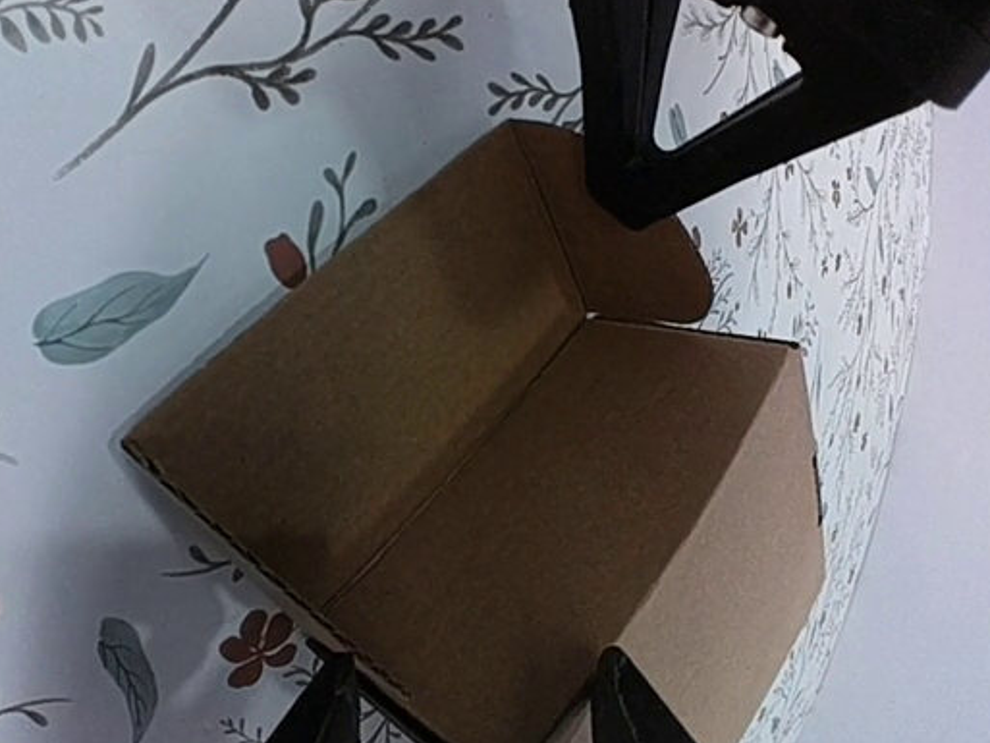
### Relative to the gripper, where exactly is the box at pixel (x=491, y=475): left/right, above/below, ahead/behind, in inches? No need to be exact. Leave out the unit. Positive means right and up and forward.
(0, 0, 2)

